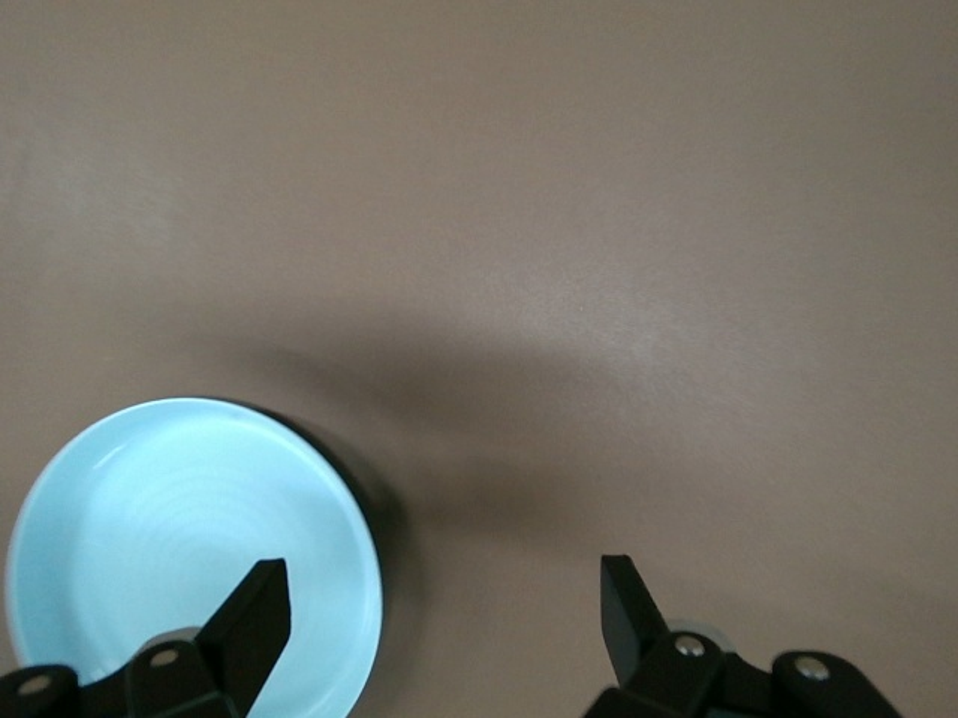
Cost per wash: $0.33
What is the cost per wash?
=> The cost per wash is $0.33.
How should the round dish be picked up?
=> Gently, by its rim.
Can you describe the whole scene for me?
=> A round, pale-blue dish sits on a plain brownish surface at the lower left, partly cut off by the bottom edge. Two black gripper fingers reach in from the bottom, the left one overlapping the dish. Soft shadows fall on the surface beside the dish, and the rest of it is bare.
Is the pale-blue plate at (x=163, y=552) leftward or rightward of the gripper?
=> The lateral correction needed for the pale-blue plate at (x=163, y=552) is to the left.
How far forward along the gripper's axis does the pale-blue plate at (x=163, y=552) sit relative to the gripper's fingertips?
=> Projected onto the approach axis, the distance from the fingertips to the pale-blue plate at (x=163, y=552) comes to 4.9 in.
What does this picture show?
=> It shows a pale-blue round dish on a brownish surface, with two black gripper fingers at the bottom of the view.
